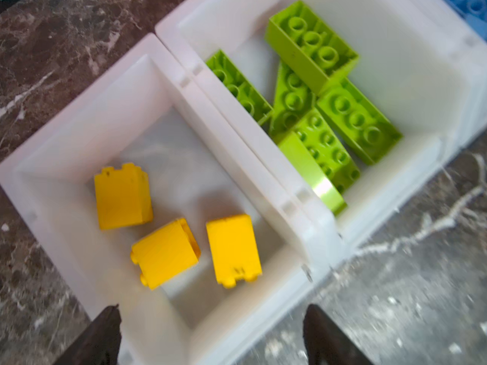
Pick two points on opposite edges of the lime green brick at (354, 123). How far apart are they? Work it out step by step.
Physical size ≈ 3.7 cm
Opposite edges: (341, 137), (374, 105)
Size in pixels = sqrt((374 - 341)^2 + (137 - 105)^2) = 46 px
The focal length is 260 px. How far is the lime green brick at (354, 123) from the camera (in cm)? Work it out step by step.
Depth = focal length * physical size / size in pixels = 260 * 3.7 / 46 = 20.9 cm
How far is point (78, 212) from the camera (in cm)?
17.7
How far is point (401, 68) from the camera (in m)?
0.163
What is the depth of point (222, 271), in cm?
17.7
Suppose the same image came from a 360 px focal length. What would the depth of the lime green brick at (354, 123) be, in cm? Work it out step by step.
Depth = focal length * physical size / size in pixels = 360 * 3.7 / 46 = 29.0 cm
